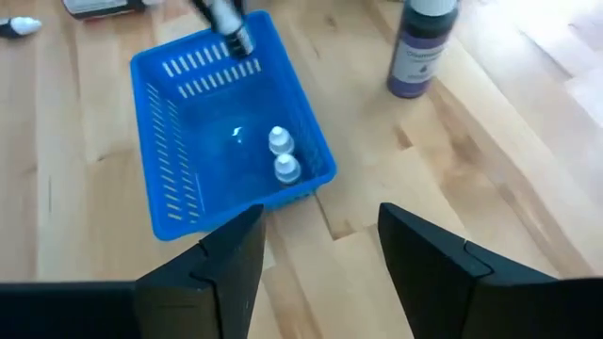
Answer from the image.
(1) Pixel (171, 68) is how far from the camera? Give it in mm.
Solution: 250
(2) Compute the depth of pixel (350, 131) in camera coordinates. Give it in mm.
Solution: 252
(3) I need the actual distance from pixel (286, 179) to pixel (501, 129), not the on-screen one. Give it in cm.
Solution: 17.3
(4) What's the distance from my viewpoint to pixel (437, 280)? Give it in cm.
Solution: 7.0
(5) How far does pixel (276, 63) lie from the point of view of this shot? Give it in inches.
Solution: 9.5
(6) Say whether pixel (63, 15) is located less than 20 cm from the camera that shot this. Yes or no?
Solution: No.
